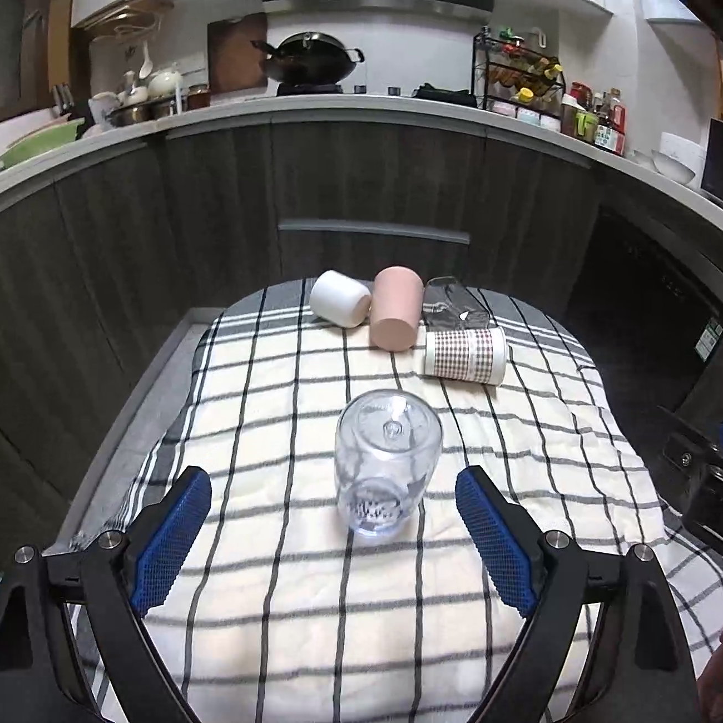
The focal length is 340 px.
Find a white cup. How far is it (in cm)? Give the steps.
Position in the image: (340, 299)
Opposite edges: (330, 322), (349, 277)
Span in the image = √((349 − 330)² + (322 − 277)²) = 49 px
Actual span ≈ 6.7 cm
Distance = focal length × actual span ÷ span in the image = 340 × 6.7 ÷ 49 = 46.5 cm
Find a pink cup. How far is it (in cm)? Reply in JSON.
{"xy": [396, 309], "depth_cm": 41.0}
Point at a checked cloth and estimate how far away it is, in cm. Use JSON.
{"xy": [315, 623], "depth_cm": 21.1}
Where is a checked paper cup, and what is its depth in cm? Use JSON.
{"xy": [465, 356], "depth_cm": 36.4}
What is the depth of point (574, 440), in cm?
32.8
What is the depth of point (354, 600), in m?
0.226
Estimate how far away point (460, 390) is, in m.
0.391
